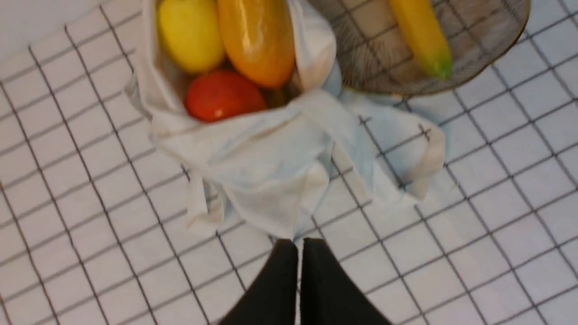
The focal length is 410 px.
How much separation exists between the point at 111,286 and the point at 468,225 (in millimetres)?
359

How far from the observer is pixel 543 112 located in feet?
1.324

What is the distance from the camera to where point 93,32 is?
0.462 metres

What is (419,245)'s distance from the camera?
39.2 centimetres

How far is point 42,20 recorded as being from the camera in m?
0.441

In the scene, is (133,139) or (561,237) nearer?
(561,237)

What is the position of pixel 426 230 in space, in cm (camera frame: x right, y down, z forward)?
(13.1, 6.1, 39.4)

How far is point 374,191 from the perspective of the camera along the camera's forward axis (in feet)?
1.099

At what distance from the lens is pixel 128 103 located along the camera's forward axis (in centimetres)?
44.6

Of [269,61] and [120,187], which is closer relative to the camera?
[269,61]

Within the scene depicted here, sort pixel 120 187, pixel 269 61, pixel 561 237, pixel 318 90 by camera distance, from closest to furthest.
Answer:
pixel 318 90 < pixel 269 61 < pixel 561 237 < pixel 120 187

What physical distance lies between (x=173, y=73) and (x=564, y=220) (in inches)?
14.92

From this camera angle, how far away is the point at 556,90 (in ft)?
1.332

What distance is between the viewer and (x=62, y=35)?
0.462 meters

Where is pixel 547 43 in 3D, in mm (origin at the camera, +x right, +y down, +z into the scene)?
(261, -127, 415)

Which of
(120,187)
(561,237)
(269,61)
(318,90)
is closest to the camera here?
(318,90)

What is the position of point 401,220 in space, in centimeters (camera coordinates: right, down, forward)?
(10.8, 5.2, 39.8)

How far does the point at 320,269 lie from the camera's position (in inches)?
3.73

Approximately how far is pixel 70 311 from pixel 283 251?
1.324 ft

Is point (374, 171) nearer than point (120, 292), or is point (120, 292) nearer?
point (374, 171)

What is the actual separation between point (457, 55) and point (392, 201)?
0.175 metres

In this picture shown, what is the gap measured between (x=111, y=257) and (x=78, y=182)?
0.089 m

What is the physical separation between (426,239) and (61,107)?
1.355ft
